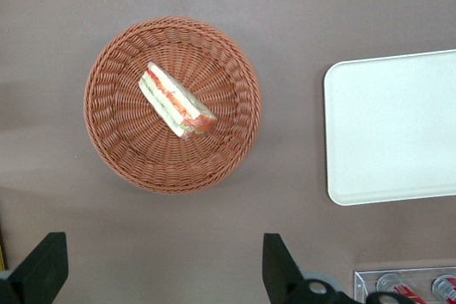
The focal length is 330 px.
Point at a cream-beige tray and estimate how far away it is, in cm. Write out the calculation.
Position in the image: (396, 127)
Edges: (393, 56), (399, 200)
Size in the image = sqrt((399 - 393)^2 + (200 - 56)^2) = 144 px
Physical size ≈ 26.4 cm
Distance = focal length * physical size / size in the image = 330 * 26.4 / 144 = 60.5 cm
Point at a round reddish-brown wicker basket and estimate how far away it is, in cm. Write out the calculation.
Position in the image: (116, 136)
Edges: (83, 105), (261, 105)
Size in the image = 261 - 83 = 178 px
Physical size ≈ 29.1 cm
Distance = focal length * physical size / size in the image = 330 * 29.1 / 178 = 53.9 cm
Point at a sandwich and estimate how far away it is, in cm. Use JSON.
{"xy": [174, 101], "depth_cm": 50.3}
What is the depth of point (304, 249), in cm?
64.5
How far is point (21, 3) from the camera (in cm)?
57.5
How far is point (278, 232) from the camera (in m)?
0.64
